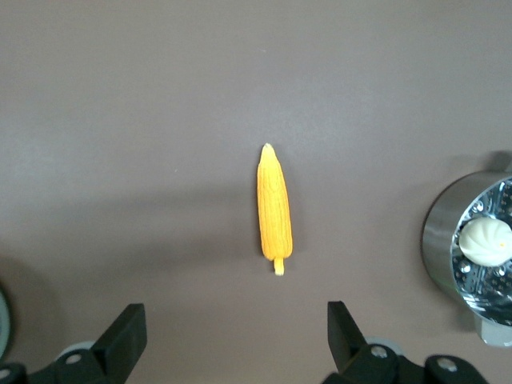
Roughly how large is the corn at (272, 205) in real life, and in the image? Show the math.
Physical size ≈ 21.3 cm
Edge pixels: (267, 143), (279, 275)
Size in the image = √((279 − 267)² + (275 − 143)²) = 133 px
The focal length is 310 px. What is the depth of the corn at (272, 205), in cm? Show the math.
Distance from the camera = focal length × physical size ÷ size in the image = 310 × 21.3 ÷ 133 = 49.6 cm
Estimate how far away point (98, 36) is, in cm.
47.1
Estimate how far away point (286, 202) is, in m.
0.481
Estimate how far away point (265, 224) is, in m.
0.478
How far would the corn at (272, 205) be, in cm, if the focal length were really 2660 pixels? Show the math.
Distance from the camera = focal length × physical size ÷ size in the image = 2660 × 21.3 ÷ 133 = 426.0 cm
